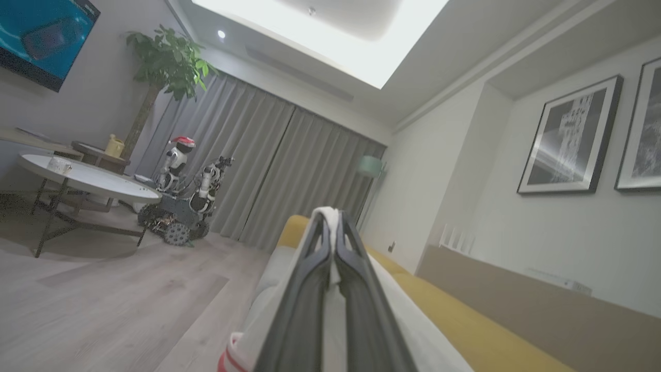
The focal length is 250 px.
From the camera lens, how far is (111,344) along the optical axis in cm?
95.1

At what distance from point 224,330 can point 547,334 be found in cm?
143.8

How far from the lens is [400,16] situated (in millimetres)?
2026

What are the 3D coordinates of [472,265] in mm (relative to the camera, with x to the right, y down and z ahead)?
(727, 347, 1274)

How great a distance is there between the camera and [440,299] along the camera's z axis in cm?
102.0

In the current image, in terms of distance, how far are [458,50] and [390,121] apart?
5.315 ft

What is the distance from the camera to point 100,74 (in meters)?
2.08

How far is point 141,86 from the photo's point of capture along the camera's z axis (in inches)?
103.07

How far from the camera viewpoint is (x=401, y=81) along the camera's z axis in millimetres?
2604

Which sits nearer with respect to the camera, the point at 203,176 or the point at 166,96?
the point at 203,176

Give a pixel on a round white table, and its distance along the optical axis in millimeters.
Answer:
[88,179], 1408 millimeters

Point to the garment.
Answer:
(397, 315)

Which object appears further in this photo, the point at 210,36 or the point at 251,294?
the point at 210,36

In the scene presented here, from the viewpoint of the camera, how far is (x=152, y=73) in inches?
98.80

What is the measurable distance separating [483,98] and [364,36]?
127.3 centimetres

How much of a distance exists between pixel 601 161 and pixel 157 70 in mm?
3457

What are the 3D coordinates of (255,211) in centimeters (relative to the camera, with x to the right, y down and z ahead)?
(-100.3, 18.8, 340.7)

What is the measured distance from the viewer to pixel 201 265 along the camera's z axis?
6.883 feet

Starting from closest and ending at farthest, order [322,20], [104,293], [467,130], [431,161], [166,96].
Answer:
[104,293], [467,130], [431,161], [322,20], [166,96]
